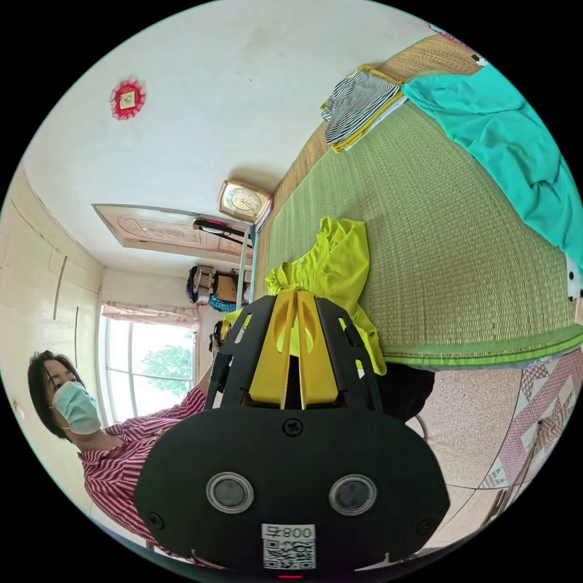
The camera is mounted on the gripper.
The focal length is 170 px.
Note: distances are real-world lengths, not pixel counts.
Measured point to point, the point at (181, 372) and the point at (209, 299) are 1.59 m apart.
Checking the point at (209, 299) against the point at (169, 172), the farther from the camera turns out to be the point at (209, 299).
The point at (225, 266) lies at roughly 2.31 m from the camera.
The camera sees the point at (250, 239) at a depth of 1.43 m.
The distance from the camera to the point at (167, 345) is 2.45 m.
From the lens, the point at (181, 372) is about 2.52 m away.
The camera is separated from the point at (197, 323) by 2.60 m.
